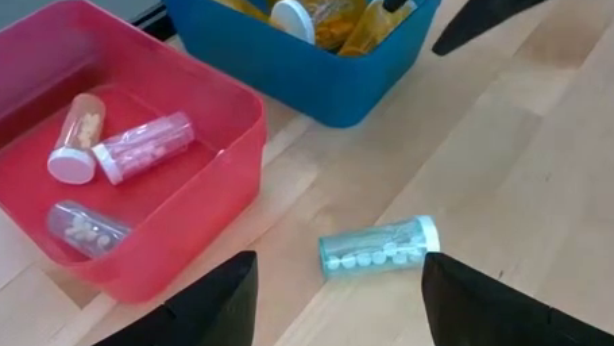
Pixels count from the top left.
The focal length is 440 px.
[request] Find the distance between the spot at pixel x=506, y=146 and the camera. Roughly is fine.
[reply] 31 centimetres
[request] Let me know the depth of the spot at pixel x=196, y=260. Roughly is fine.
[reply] 25 centimetres
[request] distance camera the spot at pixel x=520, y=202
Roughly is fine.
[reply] 28 centimetres
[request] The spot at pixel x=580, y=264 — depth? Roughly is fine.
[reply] 25 centimetres
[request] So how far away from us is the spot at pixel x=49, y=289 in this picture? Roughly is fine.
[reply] 24 centimetres
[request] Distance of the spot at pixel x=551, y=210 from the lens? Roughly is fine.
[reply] 27 centimetres
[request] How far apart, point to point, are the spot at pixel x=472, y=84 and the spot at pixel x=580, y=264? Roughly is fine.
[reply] 16 centimetres
